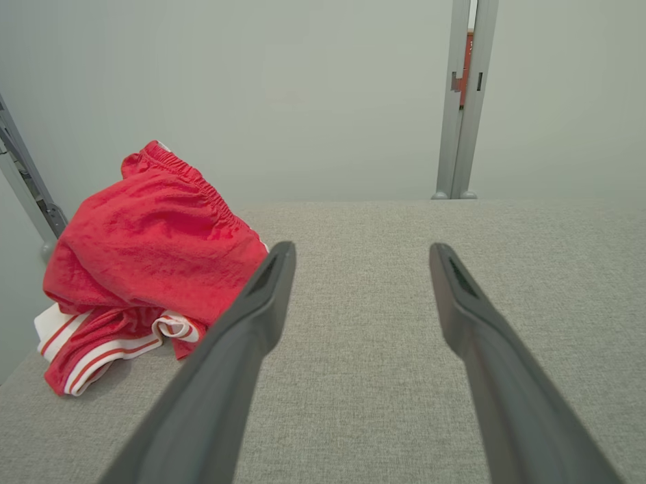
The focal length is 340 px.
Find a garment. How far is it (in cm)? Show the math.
Location: (159, 255)
Endpoints: (48, 383), (212, 186)
Size in the image = sqrt((212 - 48)^2 + (383 - 186)^2) = 256 px
Real size: about 19.6 cm
Distance from the camera = focal length * real size / size in the image = 340 * 19.6 / 256 = 26.0 cm
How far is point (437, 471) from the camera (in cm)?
19.2
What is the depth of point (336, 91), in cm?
68.1
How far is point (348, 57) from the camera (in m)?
0.648
